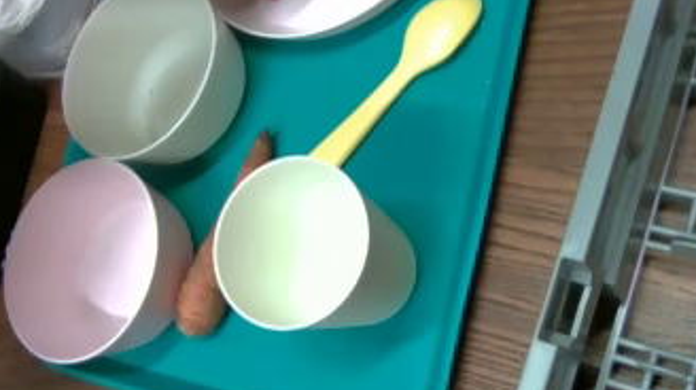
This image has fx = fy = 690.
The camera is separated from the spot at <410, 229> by 0.365 metres.
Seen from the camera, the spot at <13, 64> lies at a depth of 0.523 metres.
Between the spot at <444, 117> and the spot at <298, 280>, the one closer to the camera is the spot at <298, 280>.
